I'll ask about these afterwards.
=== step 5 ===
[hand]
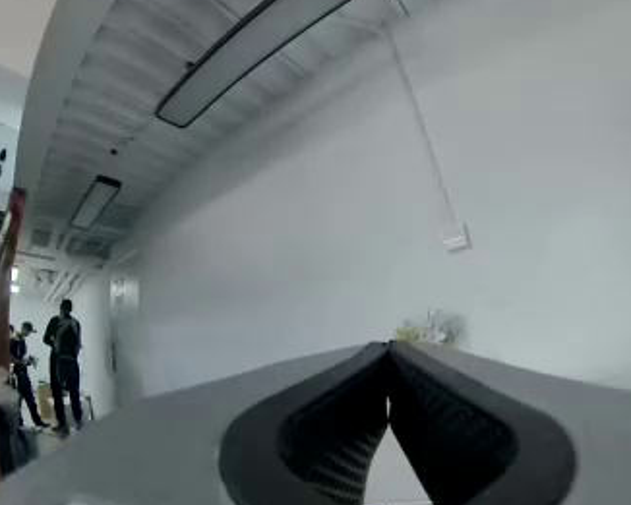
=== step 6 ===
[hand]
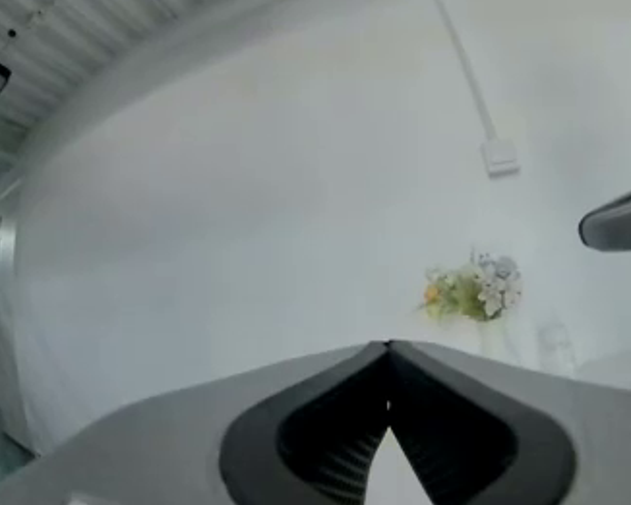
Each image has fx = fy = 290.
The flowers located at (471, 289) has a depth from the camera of 51 cm.
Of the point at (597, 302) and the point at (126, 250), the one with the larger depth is the point at (126, 250).
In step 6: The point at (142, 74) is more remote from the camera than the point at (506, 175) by 77 cm.
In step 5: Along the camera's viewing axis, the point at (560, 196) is 77 cm out.
